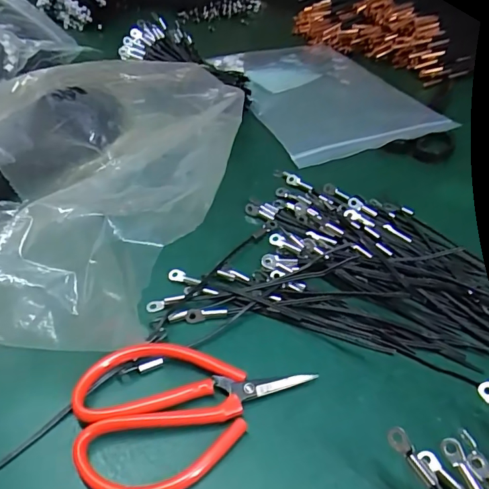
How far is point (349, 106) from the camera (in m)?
0.454
